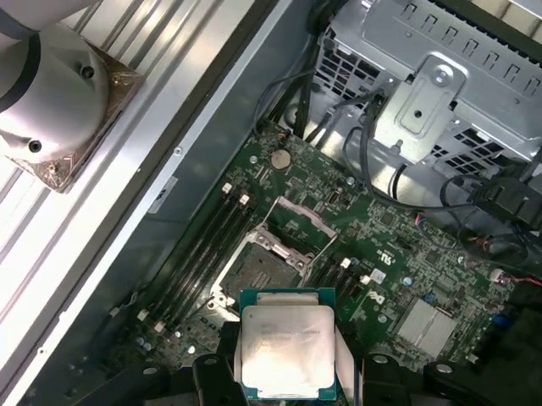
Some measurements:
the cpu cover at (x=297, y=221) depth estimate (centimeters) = 33.9
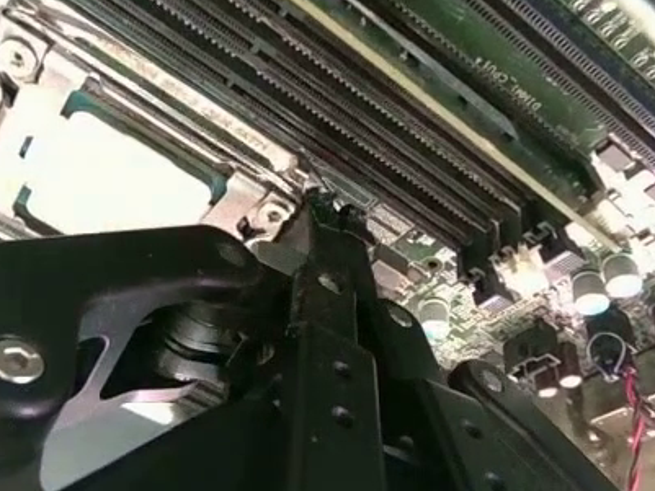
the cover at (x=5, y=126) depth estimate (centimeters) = 15.1
